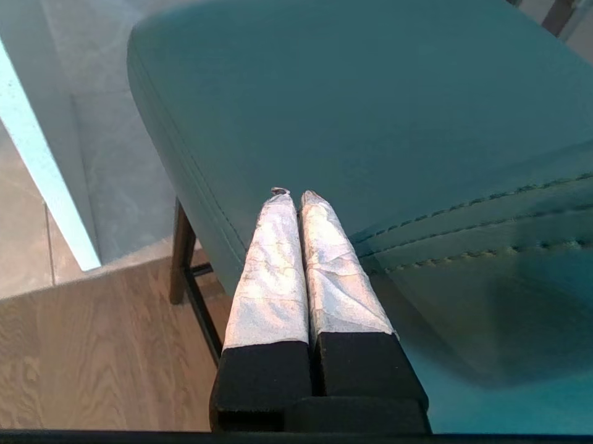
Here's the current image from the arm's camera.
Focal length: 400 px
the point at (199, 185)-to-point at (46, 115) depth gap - 33.2 centimetres
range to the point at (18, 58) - 48.5 centimetres
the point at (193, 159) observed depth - 26.4 centimetres
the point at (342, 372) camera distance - 7.5 centimetres
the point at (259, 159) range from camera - 26.0 centimetres
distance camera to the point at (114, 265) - 85.2 centimetres
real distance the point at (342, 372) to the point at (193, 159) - 21.6 centimetres
